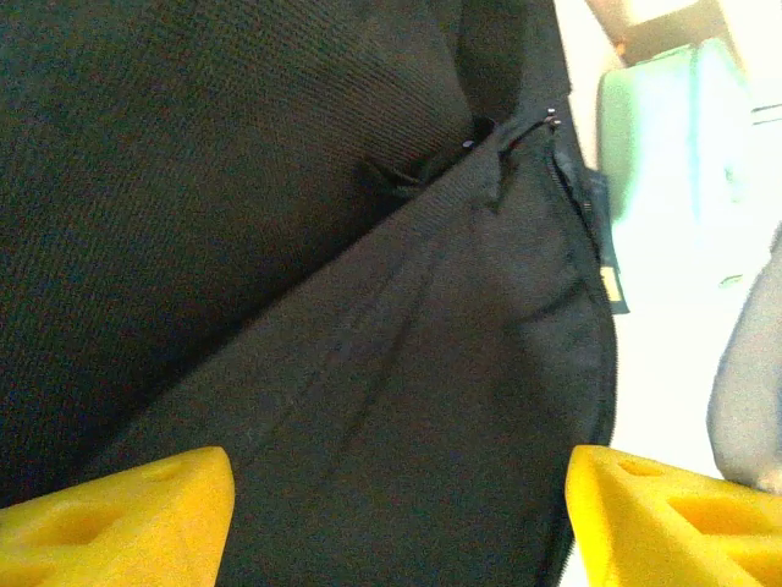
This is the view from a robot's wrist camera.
side-to-side offset of the mint case at pixel <660, 147> from fingertips
A: 22.7 centimeters to the left
B: 22.7 centimeters to the right
Answer:
B
Tell me how much farther the gripper must advance to line up with the mint case at pixel <660, 147>.
A: 20.0 centimeters
B: 35.9 centimeters
Answer:
B
